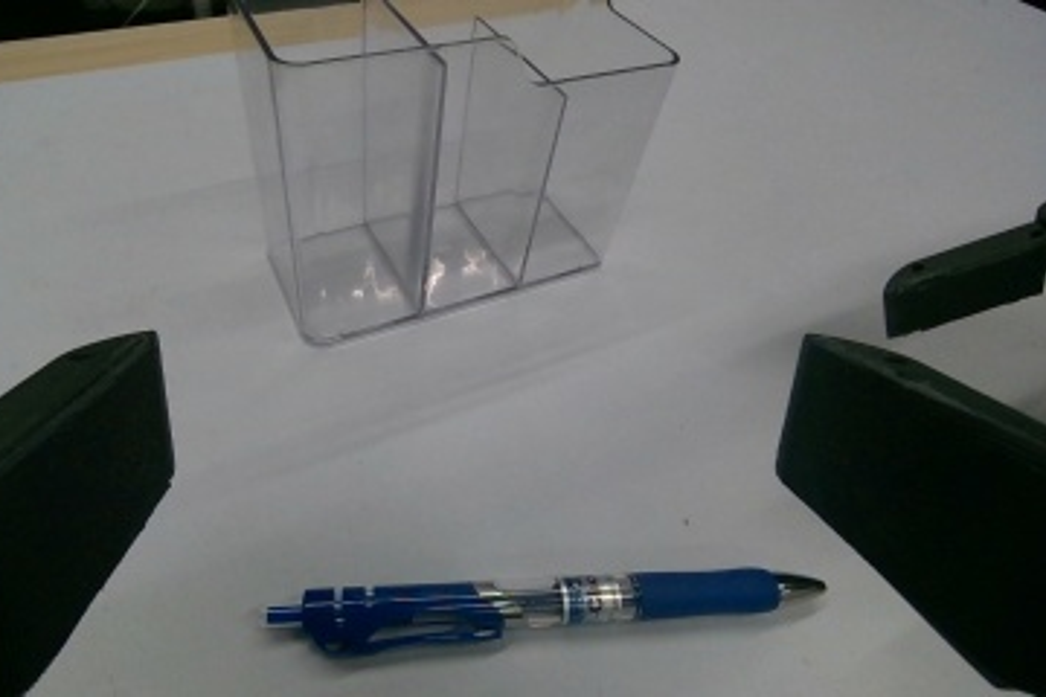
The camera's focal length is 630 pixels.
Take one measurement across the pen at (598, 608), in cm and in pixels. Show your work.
True span ≈ 14.5 cm
Opposite edges: (265, 625), (799, 599)
Span in pixels = sqrt((799 - 265)^2 + (625 - 599)^2) = 535 px
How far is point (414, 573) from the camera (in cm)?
17.3
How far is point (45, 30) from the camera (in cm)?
140.6
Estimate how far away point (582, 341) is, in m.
0.233
